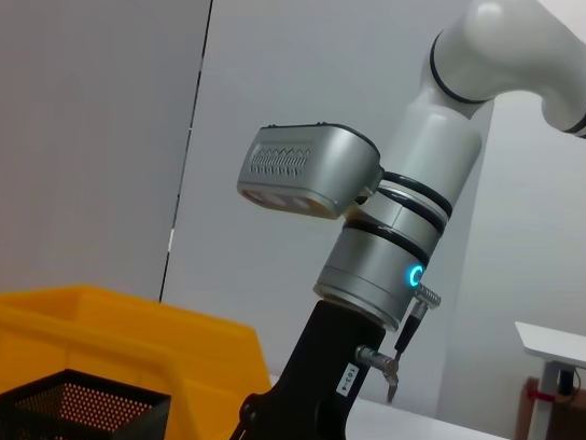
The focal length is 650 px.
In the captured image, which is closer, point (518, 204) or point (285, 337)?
point (285, 337)

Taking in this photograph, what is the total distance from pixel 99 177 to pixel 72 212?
0.056 m

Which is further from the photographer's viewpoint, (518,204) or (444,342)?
(518,204)

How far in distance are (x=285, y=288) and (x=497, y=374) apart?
83.15 inches

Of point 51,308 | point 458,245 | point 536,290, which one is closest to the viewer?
point 51,308

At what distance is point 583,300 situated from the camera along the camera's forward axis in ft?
8.672

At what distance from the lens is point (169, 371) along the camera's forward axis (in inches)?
17.54

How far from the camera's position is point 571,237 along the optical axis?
104.65 inches

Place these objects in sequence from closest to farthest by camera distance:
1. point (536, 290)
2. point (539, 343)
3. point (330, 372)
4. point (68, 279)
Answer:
1. point (330, 372)
2. point (68, 279)
3. point (539, 343)
4. point (536, 290)

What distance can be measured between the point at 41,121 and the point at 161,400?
1.193 ft

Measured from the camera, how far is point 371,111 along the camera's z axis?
0.859 meters

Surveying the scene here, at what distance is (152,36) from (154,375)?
48.5cm

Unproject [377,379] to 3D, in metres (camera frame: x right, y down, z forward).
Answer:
(0.111, 0.210, 0.863)

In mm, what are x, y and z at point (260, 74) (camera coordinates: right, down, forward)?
(-45, -198, 900)

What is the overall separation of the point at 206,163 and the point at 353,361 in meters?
0.549

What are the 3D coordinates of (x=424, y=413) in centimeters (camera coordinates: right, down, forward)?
(17.1, 25.1, 85.0)

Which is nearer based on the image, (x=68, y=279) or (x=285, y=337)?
(x=68, y=279)

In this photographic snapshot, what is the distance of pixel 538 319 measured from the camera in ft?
8.809

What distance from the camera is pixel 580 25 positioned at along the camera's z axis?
2.558 metres

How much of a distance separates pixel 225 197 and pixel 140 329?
0.342 m

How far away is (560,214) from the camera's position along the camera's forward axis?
2.669 meters

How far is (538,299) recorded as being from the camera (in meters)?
2.685

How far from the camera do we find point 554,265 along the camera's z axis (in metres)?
2.671
